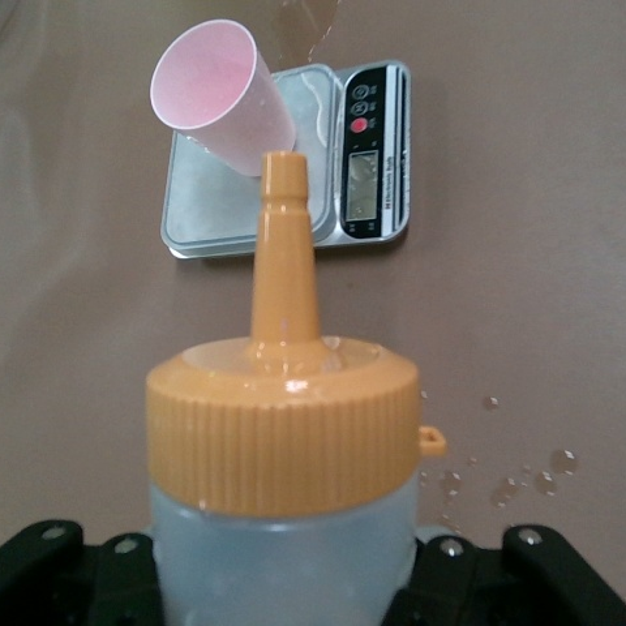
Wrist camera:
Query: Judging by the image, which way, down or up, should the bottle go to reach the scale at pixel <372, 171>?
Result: Up
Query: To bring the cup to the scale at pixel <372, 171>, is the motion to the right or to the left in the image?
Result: Right
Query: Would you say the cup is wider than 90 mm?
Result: No
